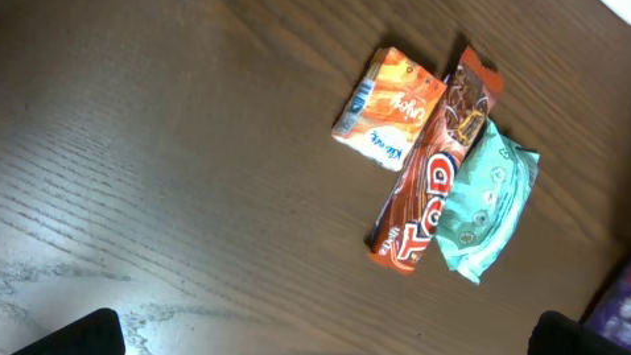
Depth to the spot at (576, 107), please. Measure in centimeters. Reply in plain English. The spot at (576, 107) appears at a camera distance of 37.7 cm.
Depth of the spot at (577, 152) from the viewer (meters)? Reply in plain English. The distance between the lens and the spot at (577, 152) is 0.389 m.
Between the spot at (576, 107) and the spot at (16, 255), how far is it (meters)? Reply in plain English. The distance separating the spot at (16, 255) and the spot at (576, 107) is roughly 0.452 m.
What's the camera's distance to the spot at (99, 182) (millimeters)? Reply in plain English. The z-distance from the camera to the spot at (99, 182) is 282 mm.
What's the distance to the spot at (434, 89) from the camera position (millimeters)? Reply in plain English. The distance from the camera to the spot at (434, 89) is 301 mm.
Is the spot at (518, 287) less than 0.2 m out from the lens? No.
